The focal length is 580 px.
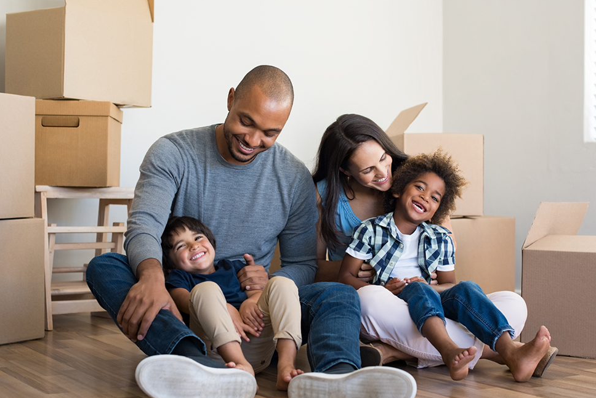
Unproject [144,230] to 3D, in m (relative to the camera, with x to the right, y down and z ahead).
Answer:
(-0.32, 0.06, 1.22)

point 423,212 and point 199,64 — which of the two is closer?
point 423,212

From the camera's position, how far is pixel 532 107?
266cm

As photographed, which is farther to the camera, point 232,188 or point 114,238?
point 114,238

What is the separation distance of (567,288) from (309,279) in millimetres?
717

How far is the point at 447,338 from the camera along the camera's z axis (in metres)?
1.23

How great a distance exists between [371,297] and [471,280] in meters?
0.78

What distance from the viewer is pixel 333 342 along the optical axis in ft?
3.60

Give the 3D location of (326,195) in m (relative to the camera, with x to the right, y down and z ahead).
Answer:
(0.08, -0.01, 1.66)

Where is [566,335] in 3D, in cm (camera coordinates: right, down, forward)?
(73, 37, 158)

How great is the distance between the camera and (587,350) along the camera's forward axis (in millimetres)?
1557

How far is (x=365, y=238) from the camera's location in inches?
60.3

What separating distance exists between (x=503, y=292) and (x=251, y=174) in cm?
70

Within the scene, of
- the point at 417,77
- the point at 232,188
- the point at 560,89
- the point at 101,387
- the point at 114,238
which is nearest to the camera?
the point at 101,387

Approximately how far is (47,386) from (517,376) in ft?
3.24

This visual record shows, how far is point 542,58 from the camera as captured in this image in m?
2.62

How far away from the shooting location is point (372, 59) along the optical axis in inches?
117

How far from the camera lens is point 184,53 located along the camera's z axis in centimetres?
240

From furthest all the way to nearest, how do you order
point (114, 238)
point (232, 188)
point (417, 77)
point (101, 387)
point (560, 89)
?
point (417, 77), point (560, 89), point (114, 238), point (232, 188), point (101, 387)

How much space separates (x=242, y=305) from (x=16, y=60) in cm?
124

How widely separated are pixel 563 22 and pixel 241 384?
2270 millimetres

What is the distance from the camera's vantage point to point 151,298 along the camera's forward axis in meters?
1.10

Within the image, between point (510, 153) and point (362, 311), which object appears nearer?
point (362, 311)
